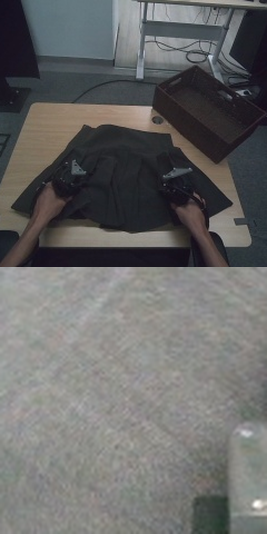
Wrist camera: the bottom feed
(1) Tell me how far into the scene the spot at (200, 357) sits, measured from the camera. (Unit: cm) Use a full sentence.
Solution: The estimated depth of the spot at (200, 357) from the camera is 13.8 centimeters.
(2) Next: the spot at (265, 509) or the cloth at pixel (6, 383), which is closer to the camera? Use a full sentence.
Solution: From the camera's viewpoint, the closer of the spot at (265, 509) and the cloth at pixel (6, 383) is the spot at (265, 509).
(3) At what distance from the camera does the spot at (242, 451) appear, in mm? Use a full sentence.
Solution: The spot at (242, 451) sits 93 millimeters from the camera.
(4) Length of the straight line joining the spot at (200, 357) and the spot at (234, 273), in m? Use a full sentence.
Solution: Going straight from the spot at (200, 357) to the spot at (234, 273) covers 0.028 meters.
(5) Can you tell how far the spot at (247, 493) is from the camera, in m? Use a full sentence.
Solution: Along the camera's viewing axis, the spot at (247, 493) is 0.080 meters out.
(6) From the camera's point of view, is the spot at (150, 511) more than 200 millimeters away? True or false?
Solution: false
